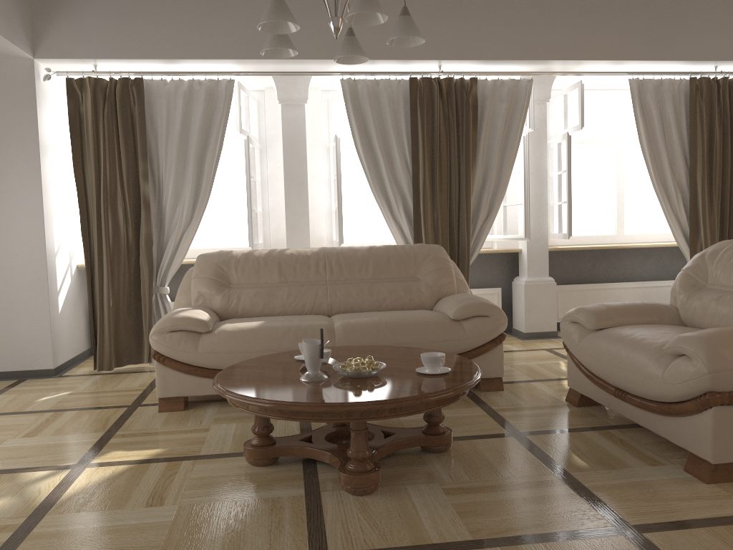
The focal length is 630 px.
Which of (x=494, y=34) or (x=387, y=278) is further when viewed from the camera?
(x=494, y=34)

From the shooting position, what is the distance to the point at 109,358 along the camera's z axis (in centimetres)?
479

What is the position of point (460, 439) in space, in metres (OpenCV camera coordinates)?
(0.45, 0.78, 3.00)

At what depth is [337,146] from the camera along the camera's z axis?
5.17 meters

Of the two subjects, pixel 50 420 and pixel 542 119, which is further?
pixel 542 119

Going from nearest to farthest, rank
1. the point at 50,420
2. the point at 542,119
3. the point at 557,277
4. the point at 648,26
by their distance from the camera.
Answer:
the point at 50,420
the point at 648,26
the point at 542,119
the point at 557,277

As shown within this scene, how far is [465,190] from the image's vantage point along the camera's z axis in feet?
16.6

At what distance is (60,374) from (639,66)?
5.23 meters

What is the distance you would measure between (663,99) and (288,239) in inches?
133

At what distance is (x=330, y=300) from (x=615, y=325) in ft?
5.86

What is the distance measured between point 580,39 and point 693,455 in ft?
11.9

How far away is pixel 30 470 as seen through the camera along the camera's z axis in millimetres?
2764

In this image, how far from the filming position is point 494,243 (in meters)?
6.04

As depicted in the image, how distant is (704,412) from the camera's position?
2423 mm

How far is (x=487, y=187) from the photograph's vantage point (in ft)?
17.0

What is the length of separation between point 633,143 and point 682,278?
3.26 metres

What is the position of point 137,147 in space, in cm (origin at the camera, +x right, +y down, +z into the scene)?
(-173, -97, 481)

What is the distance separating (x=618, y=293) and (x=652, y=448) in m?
3.49

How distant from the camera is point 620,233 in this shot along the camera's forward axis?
6241 mm

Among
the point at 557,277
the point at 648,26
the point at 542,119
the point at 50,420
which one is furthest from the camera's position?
the point at 557,277

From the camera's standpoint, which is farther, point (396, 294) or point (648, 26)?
point (648, 26)

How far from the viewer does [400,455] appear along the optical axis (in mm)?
2809

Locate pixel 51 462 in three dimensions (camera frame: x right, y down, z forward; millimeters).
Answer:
(-1415, 845, 2855)
